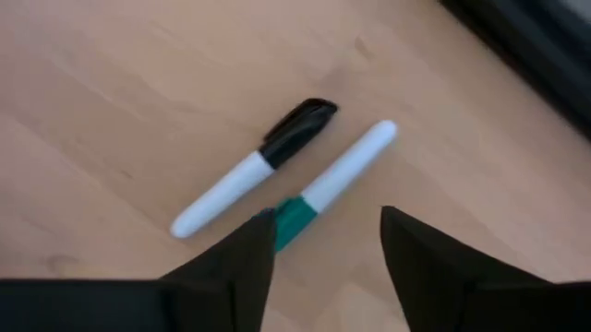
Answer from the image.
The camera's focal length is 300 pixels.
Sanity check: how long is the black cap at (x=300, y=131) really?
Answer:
3.8 cm
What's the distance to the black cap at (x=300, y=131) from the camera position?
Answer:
13.2 cm
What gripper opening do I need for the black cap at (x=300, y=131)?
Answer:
1.6 cm
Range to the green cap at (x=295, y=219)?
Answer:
13.5 cm
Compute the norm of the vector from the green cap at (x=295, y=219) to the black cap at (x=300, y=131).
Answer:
4.0 cm
